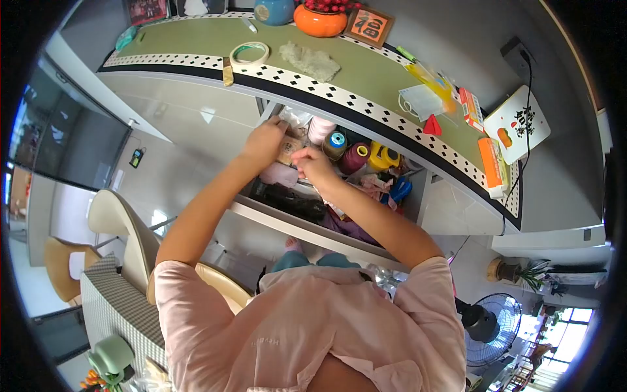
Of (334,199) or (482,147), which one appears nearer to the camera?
(334,199)

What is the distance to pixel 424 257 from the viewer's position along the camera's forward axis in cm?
28.9

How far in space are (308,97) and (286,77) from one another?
0.072 meters

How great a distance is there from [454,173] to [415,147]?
124mm

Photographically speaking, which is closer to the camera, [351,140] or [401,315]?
[401,315]

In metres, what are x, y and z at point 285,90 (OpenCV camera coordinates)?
(-0.055, -0.218, 0.365)

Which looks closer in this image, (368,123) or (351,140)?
(368,123)

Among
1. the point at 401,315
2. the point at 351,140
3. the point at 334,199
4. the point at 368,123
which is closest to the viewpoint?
the point at 401,315

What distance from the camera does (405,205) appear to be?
0.471 m

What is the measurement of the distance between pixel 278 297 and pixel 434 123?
0.483 m

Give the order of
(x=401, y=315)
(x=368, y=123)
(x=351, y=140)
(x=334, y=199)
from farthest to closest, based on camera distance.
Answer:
(x=351, y=140) → (x=368, y=123) → (x=334, y=199) → (x=401, y=315)

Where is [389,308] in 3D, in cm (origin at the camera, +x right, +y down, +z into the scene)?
(11.6, 16.6, 25.2)

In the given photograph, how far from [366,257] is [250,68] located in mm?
463

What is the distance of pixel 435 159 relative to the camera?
1.256 feet

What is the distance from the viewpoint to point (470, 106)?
398mm

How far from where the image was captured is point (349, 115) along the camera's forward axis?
375 millimetres

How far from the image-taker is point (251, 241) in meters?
1.411

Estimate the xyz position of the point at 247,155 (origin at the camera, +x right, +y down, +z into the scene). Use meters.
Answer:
(-0.106, -0.070, 0.312)

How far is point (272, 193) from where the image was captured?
45.1cm

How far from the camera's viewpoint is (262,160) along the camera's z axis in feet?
1.051

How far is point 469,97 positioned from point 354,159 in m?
0.444

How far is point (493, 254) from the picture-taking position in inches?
55.17

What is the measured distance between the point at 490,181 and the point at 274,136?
551mm
